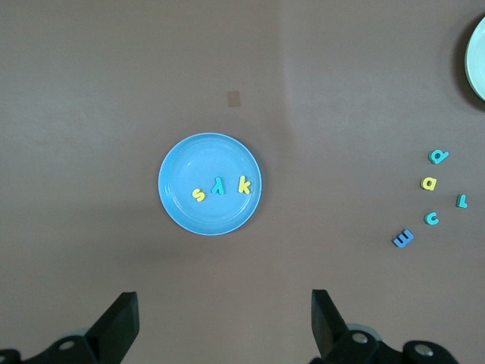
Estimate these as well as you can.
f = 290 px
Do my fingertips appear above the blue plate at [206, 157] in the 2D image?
No.
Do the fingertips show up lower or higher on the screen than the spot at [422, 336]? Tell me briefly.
In the photo, the fingertips appear higher than the spot at [422, 336].
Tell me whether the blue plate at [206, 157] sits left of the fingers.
yes
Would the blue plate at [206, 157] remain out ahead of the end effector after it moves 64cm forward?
no
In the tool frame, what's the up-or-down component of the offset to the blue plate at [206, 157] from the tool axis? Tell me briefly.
It's 8.0cm up.
